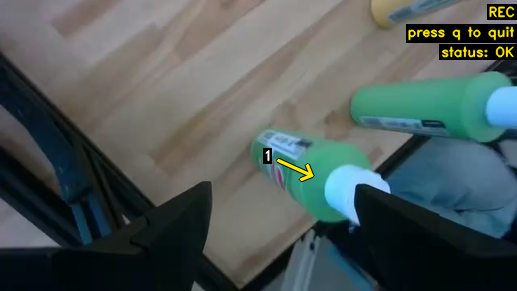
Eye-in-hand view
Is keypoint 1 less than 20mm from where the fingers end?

Nope.

